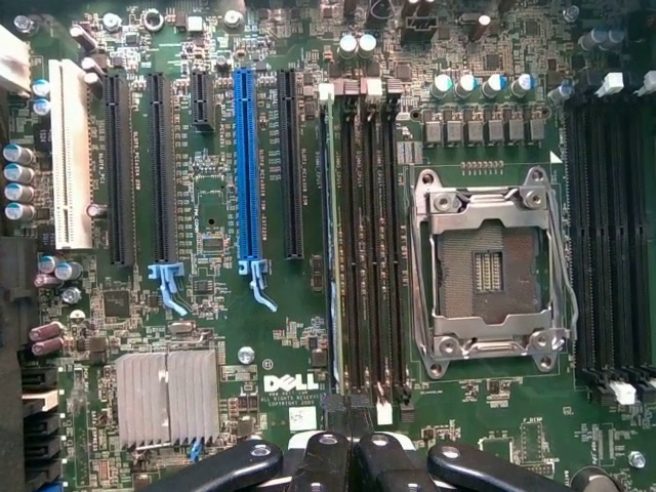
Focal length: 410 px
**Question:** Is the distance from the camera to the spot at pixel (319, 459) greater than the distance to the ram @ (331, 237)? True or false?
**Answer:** false

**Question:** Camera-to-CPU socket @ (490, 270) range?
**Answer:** 20.1 cm

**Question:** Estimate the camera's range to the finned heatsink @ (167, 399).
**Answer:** 18.9 cm

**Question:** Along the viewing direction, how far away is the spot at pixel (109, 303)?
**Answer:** 19.5 cm

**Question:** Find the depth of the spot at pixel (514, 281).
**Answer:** 20.0 cm

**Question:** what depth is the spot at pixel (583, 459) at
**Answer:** 20.4 cm

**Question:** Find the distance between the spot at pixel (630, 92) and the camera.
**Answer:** 19.4 cm

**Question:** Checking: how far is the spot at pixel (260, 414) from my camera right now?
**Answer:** 19.8 cm

